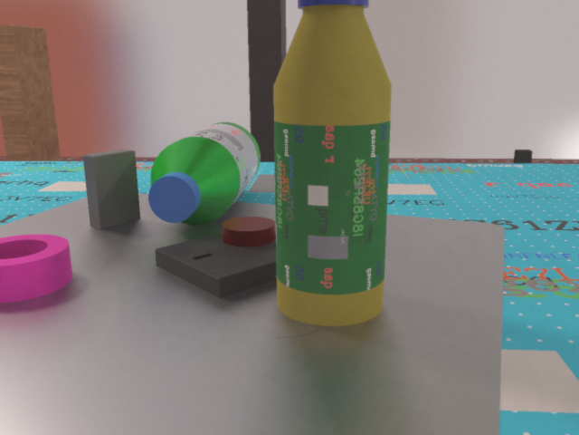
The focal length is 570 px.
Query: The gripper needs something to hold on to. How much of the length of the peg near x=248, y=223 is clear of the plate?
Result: 1cm
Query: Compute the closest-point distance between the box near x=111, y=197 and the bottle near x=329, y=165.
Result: 17cm
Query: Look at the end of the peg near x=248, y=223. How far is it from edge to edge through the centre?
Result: 3cm
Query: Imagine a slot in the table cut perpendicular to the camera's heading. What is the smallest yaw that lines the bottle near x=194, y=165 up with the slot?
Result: 84°
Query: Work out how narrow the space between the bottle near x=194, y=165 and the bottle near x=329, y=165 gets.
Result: 9cm
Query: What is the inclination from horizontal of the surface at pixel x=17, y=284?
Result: 90°
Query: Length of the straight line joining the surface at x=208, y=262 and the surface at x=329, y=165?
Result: 10cm
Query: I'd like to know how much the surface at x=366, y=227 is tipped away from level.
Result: 90°
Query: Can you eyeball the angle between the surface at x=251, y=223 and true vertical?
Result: 90°
